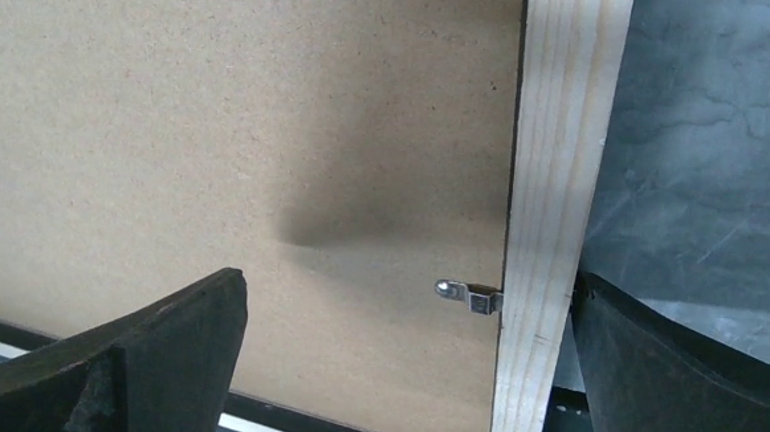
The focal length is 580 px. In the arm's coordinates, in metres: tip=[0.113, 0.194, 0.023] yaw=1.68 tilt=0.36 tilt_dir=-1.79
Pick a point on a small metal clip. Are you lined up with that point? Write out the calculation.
Small metal clip: pixel (477, 296)
Spot straight below the gripper: (415, 261)
Offset right in the image: about 0.018 m
Offset up in the image: about -0.008 m
Image right, in the arm's axes = (cos(yaw), sin(yaw)) = (cos(1.68), sin(1.68)) = (-0.109, 0.994)
Image up, in the arm's axes = (-sin(yaw), cos(yaw)) = (-0.994, -0.109)
Move = offset right * image right + offset up * image up = 0.018 * (-0.109, 0.994) + (-0.008) * (-0.994, -0.109) = (0.006, 0.019) m
Target = tip + move = (0.113, 0.194) + (0.006, 0.019) = (0.119, 0.213) m
Length of the move = sqrt(0.006^2 + 0.019^2) = 0.01992 m
Lined up (within 0.02 m)? 0.01992 < 0.02, so yes
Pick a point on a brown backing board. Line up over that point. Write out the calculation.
Brown backing board: pixel (184, 84)
Spot straight below the gripper: (415, 261)
Offset right in the image: about -0.058 m
Offset up in the image: about 0.043 m
Image right, in the arm's axes = (cos(yaw), sin(yaw)) = (cos(1.68), sin(1.68)) = (-0.109, 0.994)
Image up, in the arm's axes = (-sin(yaw), cos(yaw)) = (-0.994, -0.109)
Move = offset right * image right + offset up * image up = -0.058 * (-0.109, 0.994) + 0.043 * (-0.994, -0.109) = (-0.036, -0.062) m
Target = tip + move = (0.113, 0.194) + (-0.036, -0.062) = (0.077, 0.132) m
Length of the move = sqrt((-0.036)^2 + (-0.062)^2) = 0.072 m
Lined up before moving (within 0.02 m)? 0.072 >= 0.02, so no
